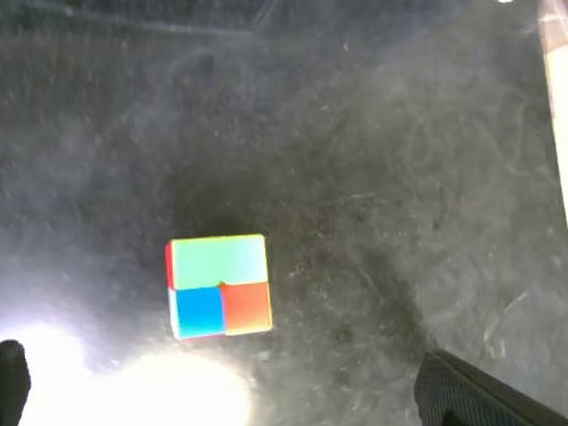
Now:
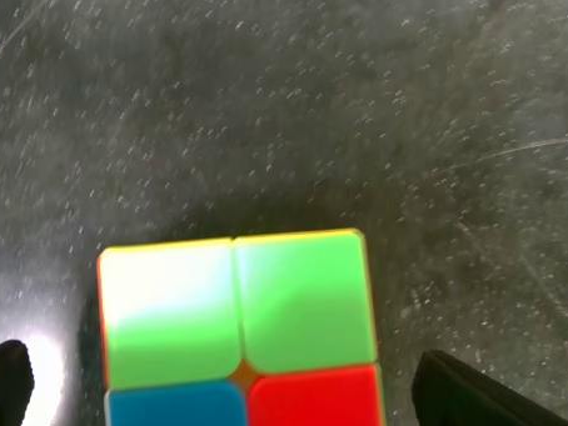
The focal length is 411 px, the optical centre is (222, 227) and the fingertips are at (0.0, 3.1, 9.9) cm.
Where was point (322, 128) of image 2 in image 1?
[254, 186]
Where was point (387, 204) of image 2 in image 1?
[284, 223]
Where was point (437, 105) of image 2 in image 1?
[310, 176]
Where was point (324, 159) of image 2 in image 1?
[255, 201]
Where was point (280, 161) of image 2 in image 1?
[234, 201]
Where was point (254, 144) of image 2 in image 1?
[222, 193]
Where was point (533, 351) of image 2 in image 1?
[350, 293]
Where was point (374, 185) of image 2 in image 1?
[278, 214]
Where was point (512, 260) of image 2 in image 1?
[342, 251]
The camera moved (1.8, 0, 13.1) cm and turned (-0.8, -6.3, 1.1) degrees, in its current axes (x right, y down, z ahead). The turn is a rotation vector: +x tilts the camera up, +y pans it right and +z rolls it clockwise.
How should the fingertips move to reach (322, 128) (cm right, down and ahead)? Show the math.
Match in image 1: (254, 186)
Lens distortion: small
Corrected for the turn = (254, 186) rotated by (0.8, 6.3, -1.1) degrees = (299, 178)
Disparity in y = 178 − 128 = 50 px
Pixels from centre = 178 − 227 = -49 px
Depth = (focal length × move down − pixels from centre × move ahead) ÷ disparity = (411 × 0 − (-49) × 13.1) ÷ 50 = (0 − (-641.9)) ÷ 50 = 641.9 ÷ 50 = 12.8 cm
Right of the camera = (x − centre x) × depth ÷ focal length = (322 − 222) × 12.8 ÷ 411 = 3.1 cm
Down from the camera = (y − centre y) × depth ÷ focal length = (128 − 227) × 12.8 ÷ 411 = -3.1 cm
From the fingertips = (right, down, depth) − fingertips = (3.1, -3.1, 12.8) − (0.0, 3.1, 9.9) = (3.1, -6.2, 2.9) cm
Between the fingers? no
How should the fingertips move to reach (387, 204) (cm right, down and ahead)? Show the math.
Match in image 1: (284, 223)
Lens distortion: small
Corrected for the turn = (284, 223) rotated by (0.8, 6.3, -1.1) degrees = (331, 215)
Disparity in x = 331 − 387 = -56 px
Pixels from centre = 331 − 222 = 109 px
Depth = (focal length × move right − pixels from centre × move ahead) ÷ disparity = (411 × 1.8 − 109 × 13.1) ÷ (-56) = (739.8 − 1427.9) ÷ (-56) = -688.1 ÷ (-56) = 12.3 cm
Right of the camera = (x − centre x) × depth ÷ focal length = (387 − 222) × 12.3 ÷ 411 = 4.9 cm
Down from the camera = (y − centre y) × depth ÷ focal length = (204 − 227) × 12.3 ÷ 411 = -0.7 cm
From the fingertips = (right, down, depth) − fingertips = (4.9, -0.7, 12.3) − (0.0, 3.1, 9.9) = (4.9, -3.8, 2.4) cm
Between the fingers? no
